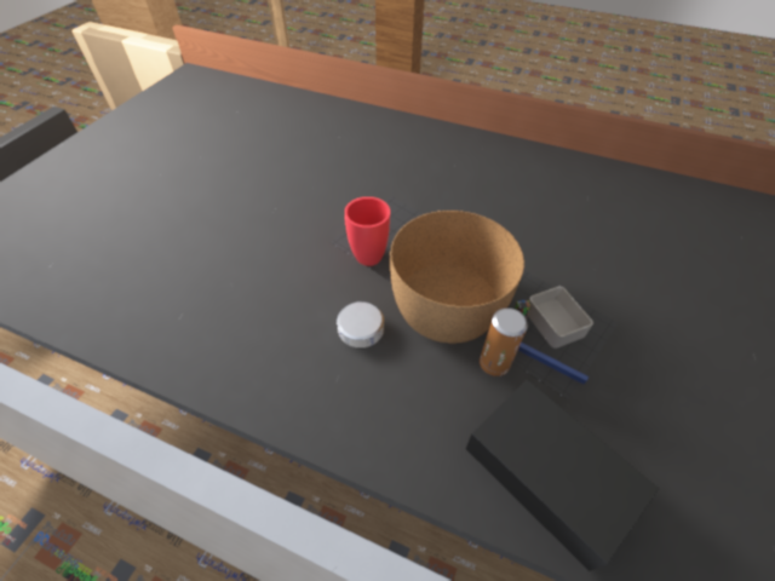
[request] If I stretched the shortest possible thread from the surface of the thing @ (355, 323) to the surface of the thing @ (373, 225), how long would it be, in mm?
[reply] 109 millimeters
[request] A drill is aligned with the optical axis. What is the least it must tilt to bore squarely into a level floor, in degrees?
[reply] 39 degrees
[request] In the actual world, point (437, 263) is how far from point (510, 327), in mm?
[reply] 291 millimeters
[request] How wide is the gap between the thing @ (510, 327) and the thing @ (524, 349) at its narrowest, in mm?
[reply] 24 millimeters
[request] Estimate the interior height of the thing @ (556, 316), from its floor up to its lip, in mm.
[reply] 37 millimeters
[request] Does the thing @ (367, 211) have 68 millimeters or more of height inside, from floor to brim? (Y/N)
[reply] Y
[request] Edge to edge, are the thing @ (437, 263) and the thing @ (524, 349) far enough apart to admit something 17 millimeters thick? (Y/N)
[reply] Y
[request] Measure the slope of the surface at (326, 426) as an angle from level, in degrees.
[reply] 0 degrees
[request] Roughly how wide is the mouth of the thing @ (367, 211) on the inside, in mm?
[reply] 80 millimeters
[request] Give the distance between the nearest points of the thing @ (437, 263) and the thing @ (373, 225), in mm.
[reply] 43 millimeters
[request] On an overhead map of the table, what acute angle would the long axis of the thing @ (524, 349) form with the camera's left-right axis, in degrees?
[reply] 34 degrees
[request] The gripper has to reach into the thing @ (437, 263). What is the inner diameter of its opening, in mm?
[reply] 228 millimeters
